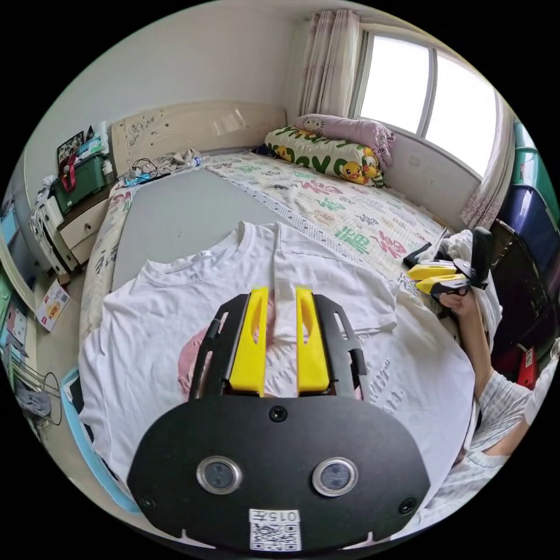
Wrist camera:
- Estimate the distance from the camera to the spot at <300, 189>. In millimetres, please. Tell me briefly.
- Close to 663 millimetres.
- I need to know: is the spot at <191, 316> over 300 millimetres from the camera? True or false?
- False
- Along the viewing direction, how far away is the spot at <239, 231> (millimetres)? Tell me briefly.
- Roughly 374 millimetres.
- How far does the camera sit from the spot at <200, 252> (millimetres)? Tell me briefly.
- About 317 millimetres from the camera.
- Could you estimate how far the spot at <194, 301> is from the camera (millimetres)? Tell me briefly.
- The spot at <194, 301> sits about 254 millimetres away.
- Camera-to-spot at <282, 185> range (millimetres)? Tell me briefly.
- It's roughly 679 millimetres from the lens.
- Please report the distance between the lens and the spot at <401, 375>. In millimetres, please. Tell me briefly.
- About 202 millimetres.
